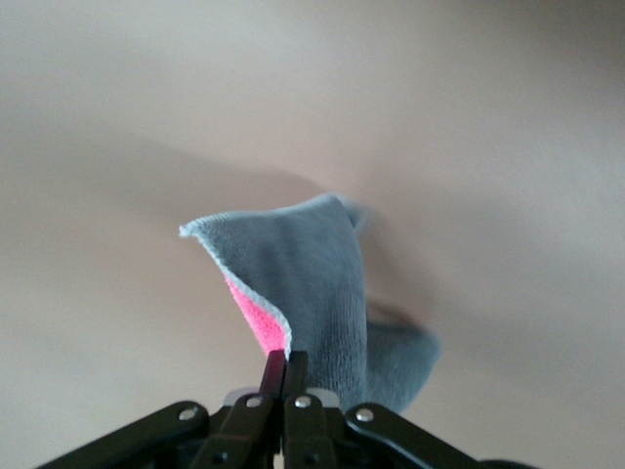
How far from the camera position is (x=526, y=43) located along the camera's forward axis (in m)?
0.302

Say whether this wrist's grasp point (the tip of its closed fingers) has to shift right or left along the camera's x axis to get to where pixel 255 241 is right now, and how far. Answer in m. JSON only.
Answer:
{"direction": "left", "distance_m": 0.028}

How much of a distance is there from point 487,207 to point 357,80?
163 millimetres

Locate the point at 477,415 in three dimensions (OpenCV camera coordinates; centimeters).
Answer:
(17.7, 19.6, 40.9)

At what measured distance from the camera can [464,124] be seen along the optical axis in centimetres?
32.6

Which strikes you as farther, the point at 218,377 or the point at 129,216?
the point at 218,377

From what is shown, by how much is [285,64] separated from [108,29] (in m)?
0.164

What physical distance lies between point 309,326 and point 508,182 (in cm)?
23.1

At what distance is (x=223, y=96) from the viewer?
1.124 ft

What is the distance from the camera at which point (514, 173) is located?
0.333 metres

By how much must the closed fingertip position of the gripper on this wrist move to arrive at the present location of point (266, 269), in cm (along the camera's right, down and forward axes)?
(-1.9, -3.9, 6.8)

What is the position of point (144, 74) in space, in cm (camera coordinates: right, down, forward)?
(-15.7, -14.8, 34.5)

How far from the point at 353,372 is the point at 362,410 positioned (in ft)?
0.345

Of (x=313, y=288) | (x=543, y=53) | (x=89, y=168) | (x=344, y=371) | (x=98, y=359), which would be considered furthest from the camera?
(x=98, y=359)

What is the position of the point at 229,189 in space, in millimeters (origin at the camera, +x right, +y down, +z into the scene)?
(-84, -46, 367)

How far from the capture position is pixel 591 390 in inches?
15.16

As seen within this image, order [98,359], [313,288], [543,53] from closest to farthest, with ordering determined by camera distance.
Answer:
[313,288] → [543,53] → [98,359]

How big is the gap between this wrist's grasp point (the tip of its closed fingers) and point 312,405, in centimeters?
5.0

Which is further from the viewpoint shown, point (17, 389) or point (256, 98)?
point (17, 389)

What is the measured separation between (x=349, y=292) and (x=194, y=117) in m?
0.221

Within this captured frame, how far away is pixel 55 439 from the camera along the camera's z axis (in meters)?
0.495

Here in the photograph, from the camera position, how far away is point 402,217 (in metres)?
0.356

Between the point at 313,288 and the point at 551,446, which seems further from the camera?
the point at 551,446

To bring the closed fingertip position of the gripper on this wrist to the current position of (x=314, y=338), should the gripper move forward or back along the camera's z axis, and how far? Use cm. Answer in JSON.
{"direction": "forward", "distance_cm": 6.4}

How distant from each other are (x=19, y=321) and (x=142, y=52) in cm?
34.9

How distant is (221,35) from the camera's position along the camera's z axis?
0.328 m

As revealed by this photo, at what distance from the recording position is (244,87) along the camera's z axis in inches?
13.31
